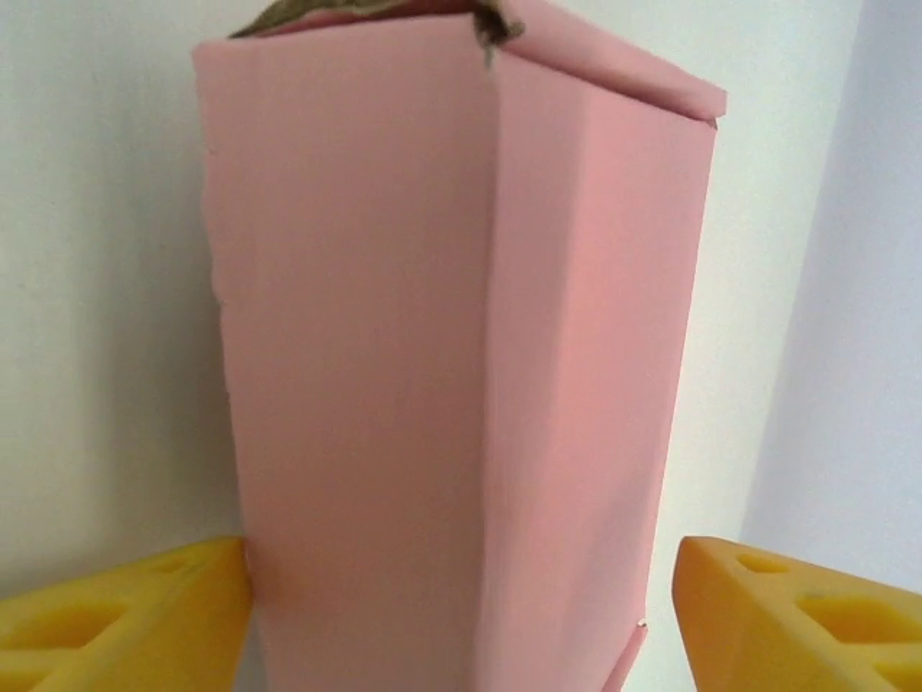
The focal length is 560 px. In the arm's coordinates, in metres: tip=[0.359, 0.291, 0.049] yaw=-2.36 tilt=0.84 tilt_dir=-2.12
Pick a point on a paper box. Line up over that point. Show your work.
Paper box: at (447, 361)
Spot straight below the gripper: (469, 559)
Gap right in the picture ≈ -0.018 m
Gap up in the picture ≈ 0.042 m
Picture right, in the arm's axes = (cos(yaw), sin(yaw)) = (cos(-2.36), sin(-2.36)) = (-0.710, -0.704)
Picture up, in the arm's axes = (-sin(yaw), cos(yaw)) = (0.704, -0.710)
Move = gap right × picture right + gap up × picture up = -0.018 × (-0.710, -0.704) + 0.042 × (0.704, -0.710) = (0.042, -0.017) m
New position = tip + move = (0.359, 0.291) + (0.042, -0.017) = (0.401, 0.274) m
Length of the move = √(0.042² + (-0.017)²) = 0.045 m
Already lined up (within 0.02 m)? 0.045 ≥ 0.02, so no
